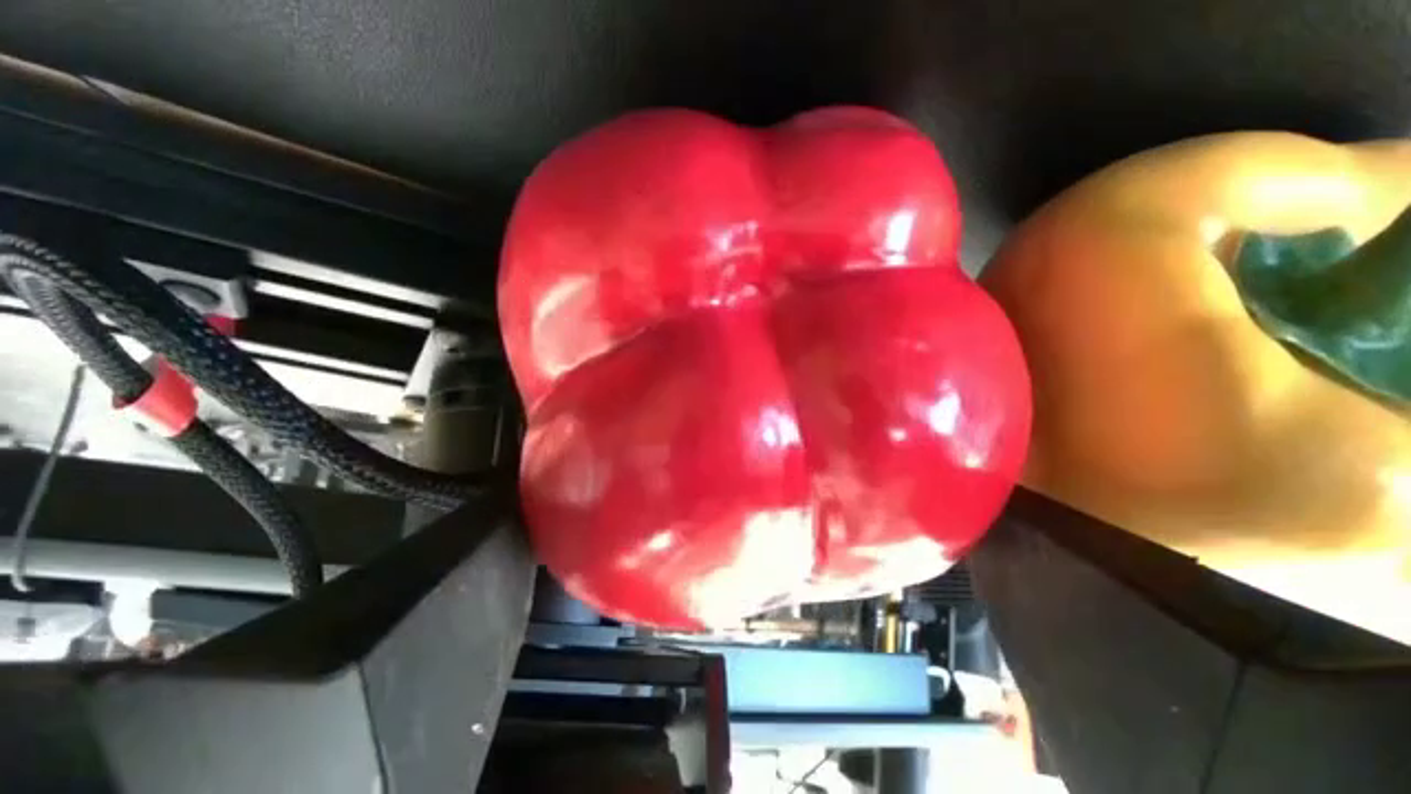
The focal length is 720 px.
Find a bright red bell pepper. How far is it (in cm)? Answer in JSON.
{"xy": [766, 360], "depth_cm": 7.9}
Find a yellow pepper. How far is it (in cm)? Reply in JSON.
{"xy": [1182, 285], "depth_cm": 9.1}
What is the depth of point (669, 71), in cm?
9.8
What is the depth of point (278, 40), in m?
0.094
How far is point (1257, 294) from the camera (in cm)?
9.2
